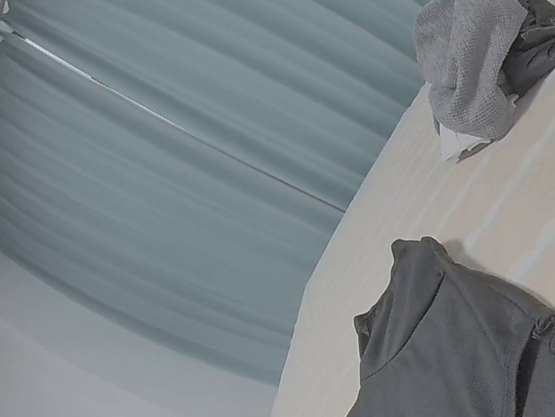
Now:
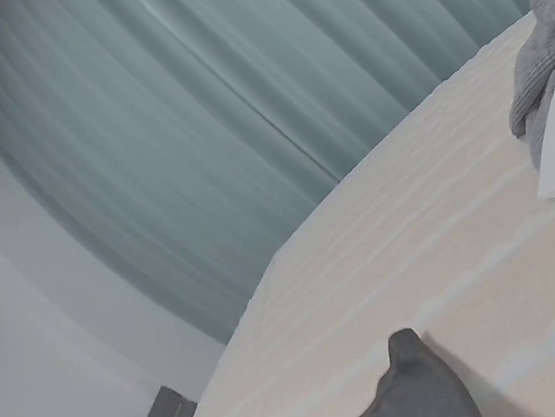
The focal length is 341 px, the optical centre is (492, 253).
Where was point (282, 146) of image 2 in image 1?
[289, 195]
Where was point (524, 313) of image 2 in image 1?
[443, 208]
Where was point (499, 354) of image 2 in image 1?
[436, 226]
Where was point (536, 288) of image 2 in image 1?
[447, 197]
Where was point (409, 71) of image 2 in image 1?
[377, 105]
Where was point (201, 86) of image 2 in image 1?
[207, 161]
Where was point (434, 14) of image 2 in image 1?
[386, 53]
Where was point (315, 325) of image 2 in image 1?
[355, 286]
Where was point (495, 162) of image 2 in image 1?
[436, 154]
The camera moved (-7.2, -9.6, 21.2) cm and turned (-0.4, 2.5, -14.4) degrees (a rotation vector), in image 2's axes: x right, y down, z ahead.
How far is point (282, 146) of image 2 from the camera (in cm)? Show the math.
In image 1: (289, 195)
Lens distortion: too large to triangulate
Estimated depth ≈ 133.5 cm
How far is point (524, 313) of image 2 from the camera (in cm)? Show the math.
In image 1: (443, 208)
Lens distortion: small
With the camera's turn undone = (443, 208) rotated by (0.4, -2.5, 14.4) degrees = (441, 193)
Disparity in y = 193 − 313 = -120 px
Pixels from centre = 193 − 253 = -60 px
Depth = (focal length × move down − pixels from centre × move ahead) ÷ disparity = (341 × (-9.6) − (-60) × 21.2) ÷ (-120) = (-3273.6 − (-1272)) ÷ (-120) = -2001.6 ÷ (-120) = 16.7 cm
